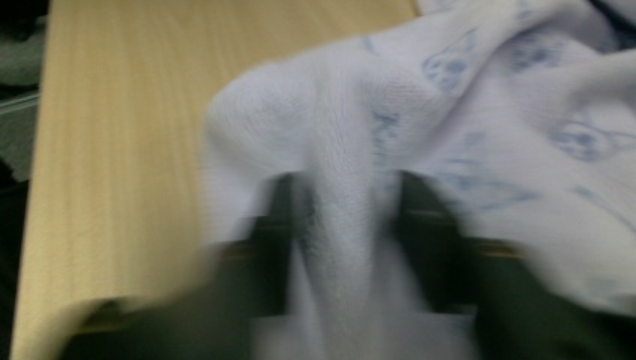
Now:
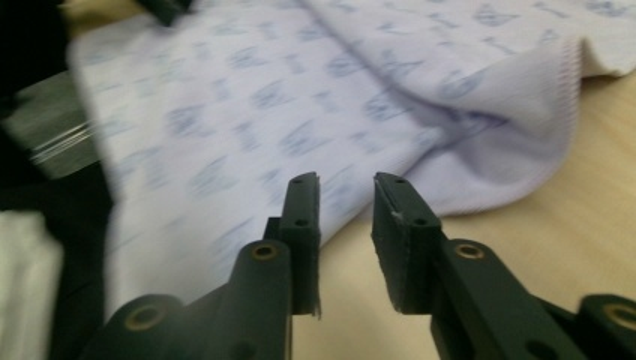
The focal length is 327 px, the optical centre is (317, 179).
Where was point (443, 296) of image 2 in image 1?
on the gripper
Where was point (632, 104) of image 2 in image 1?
out of view
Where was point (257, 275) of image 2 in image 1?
on the gripper
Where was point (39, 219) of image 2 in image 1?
out of view
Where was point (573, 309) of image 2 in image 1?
out of view
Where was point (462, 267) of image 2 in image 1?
on the gripper
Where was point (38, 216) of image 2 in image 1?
out of view
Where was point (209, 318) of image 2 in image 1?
on the gripper
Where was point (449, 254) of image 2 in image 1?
on the gripper
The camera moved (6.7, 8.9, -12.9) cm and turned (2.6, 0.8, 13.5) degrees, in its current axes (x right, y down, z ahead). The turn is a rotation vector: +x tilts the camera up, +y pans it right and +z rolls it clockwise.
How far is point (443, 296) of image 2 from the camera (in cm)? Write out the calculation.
Same point in image 1: it moves with the camera, so can't triangulate
Depth by eye ≈ 7.0 cm
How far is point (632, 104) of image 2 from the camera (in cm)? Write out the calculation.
Same point in image 1: out of view, so can't triangulate
Depth by eye ≈ 19.4 cm
